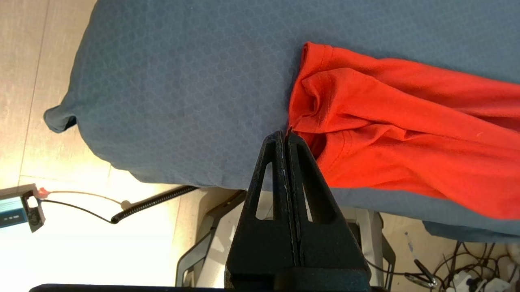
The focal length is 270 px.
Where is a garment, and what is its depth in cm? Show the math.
Position in the image: (406, 133)
Edges: (398, 190), (423, 64)
Size in pixels = √((423 − 398)² + (190 − 64)²) = 128 px
Actual size ≈ 12.8 cm
Distance from the camera = focal length × actual size / size in pixels = 270 × 12.8 / 128 = 27.0 cm
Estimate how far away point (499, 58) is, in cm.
28.5
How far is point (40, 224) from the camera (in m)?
0.670
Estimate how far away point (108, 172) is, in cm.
71.6
